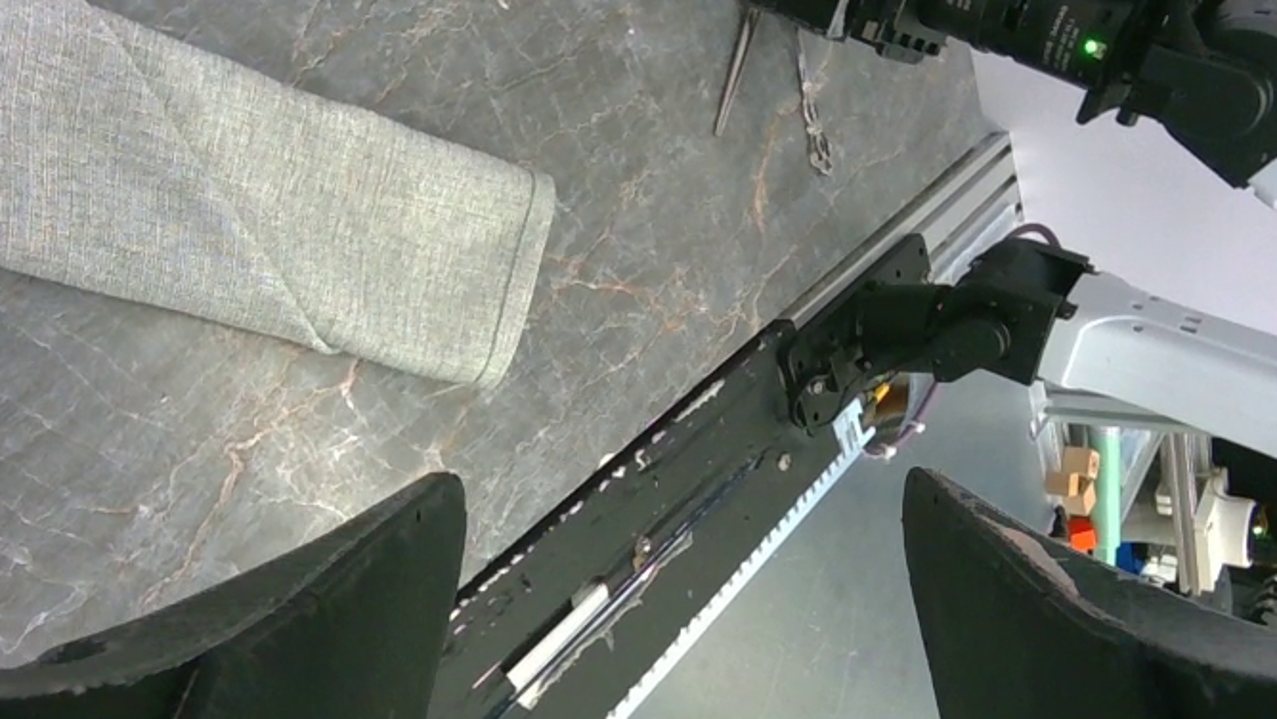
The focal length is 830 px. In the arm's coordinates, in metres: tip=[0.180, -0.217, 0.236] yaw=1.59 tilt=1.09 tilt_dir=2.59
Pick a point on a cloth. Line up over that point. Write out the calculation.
Cloth: pixel (94, 159)
Going straight down, the gripper lands at: (248, 412)
Gap right in the image ≈ -0.050 m
Gap up in the image ≈ 0.082 m
Image right, in the arm's axes = (cos(yaw), sin(yaw)) = (cos(1.59), sin(1.59)) = (-0.019, 1.000)
Image up, in the arm's axes = (-sin(yaw), cos(yaw)) = (-1.000, -0.019)
Move = gap right × image right + gap up × image up = -0.050 × (-0.019, 1.000) + 0.082 × (-1.000, -0.019) = (-0.081, -0.052) m
Goal = tip + move = (0.180, -0.217) + (-0.081, -0.052) = (0.099, -0.269) m
Length of the move = √((-0.081)² + (-0.052)²) = 0.096 m
Lined up to begin with (within 0.02 m)? 0.096 ≥ 0.02, so no
